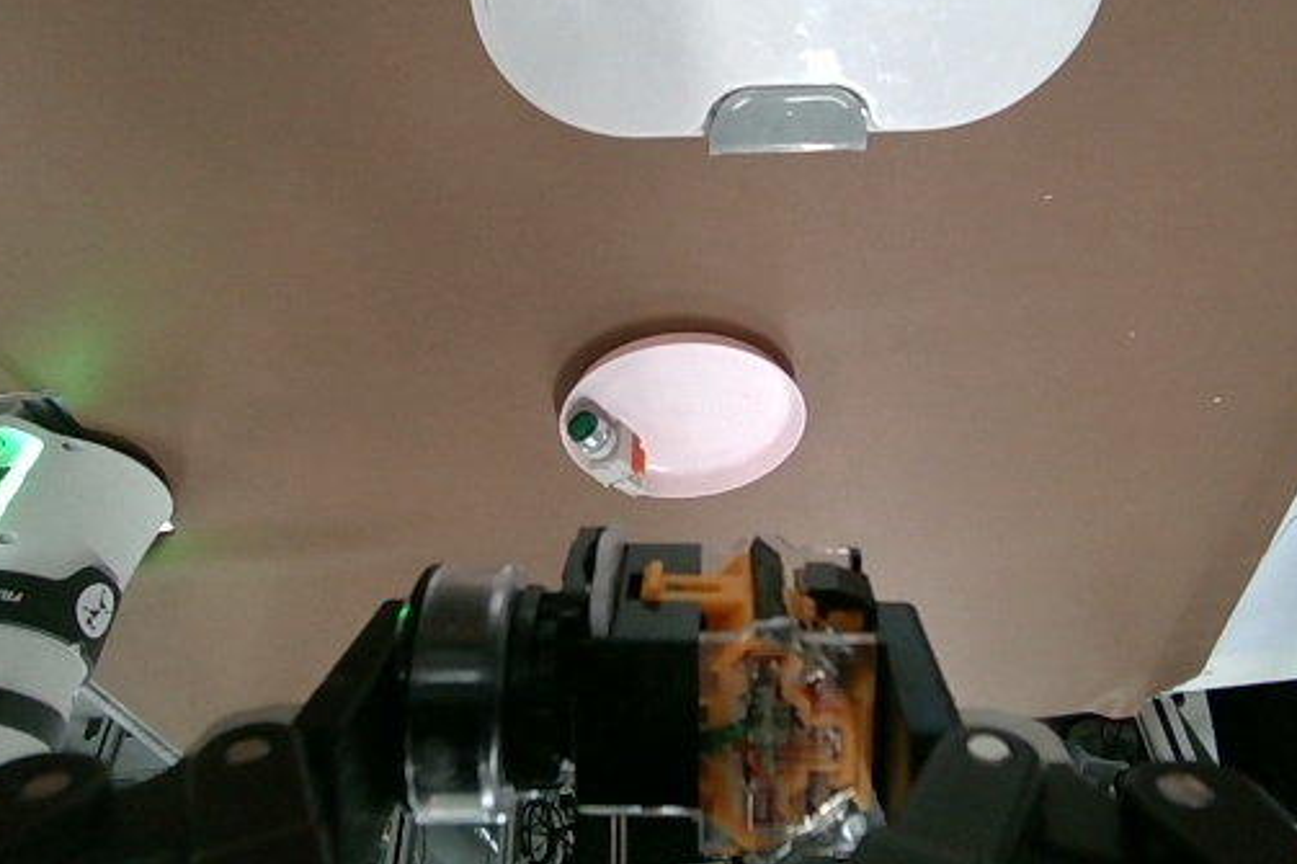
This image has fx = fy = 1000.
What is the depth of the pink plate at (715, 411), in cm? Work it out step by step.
Actual size ~ 18.2 cm
Opposite edges: (560, 415), (805, 415)
Size in pixels = 805 - 560 = 245 px
Depth = focal length * actual size / size in pixels = 1000 * 18.2 / 245 = 74.3 cm
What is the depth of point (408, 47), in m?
0.532
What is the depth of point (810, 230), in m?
0.642
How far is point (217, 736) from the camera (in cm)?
11.4
